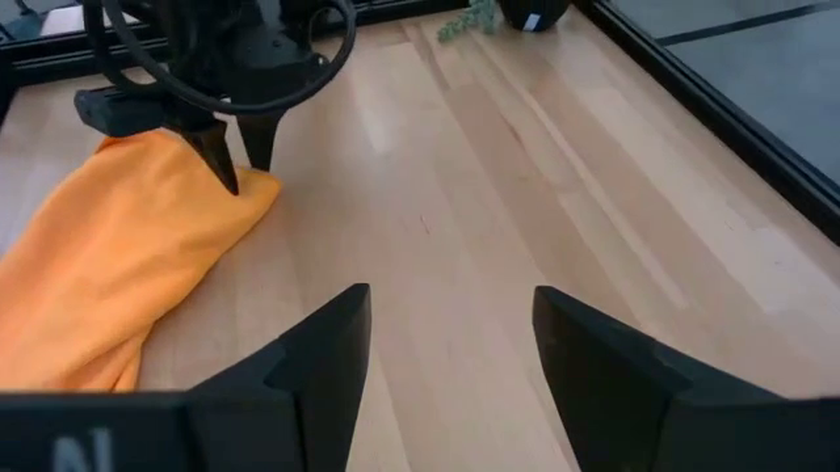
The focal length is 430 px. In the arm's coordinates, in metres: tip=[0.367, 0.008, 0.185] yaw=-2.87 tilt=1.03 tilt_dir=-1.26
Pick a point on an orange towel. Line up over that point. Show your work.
Orange towel: pixel (141, 220)
Where the gripper would land: (451, 467)
Gap right in the picture ~ -0.253 m
Gap up in the picture ~ 0.180 m
Picture right, in the arm's axes = (cos(yaw), sin(yaw)) = (cos(-2.87), sin(-2.87)) = (-0.963, -0.268)
Picture up, in the arm's axes = (-sin(yaw), cos(yaw)) = (0.268, -0.963)
Move = gap right * picture right + gap up * picture up = -0.253 * (-0.963, -0.268) + 0.180 * (0.268, -0.963) = (0.292, -0.106) m
Goal = tip + move = (0.367, 0.008) + (0.292, -0.106) = (0.659, -0.098) m
Length of the move = sqrt(0.292**2 + (-0.106)**2) = 0.311 m
Lined up before moving (within 0.02 m)? 0.311 >= 0.02, so no
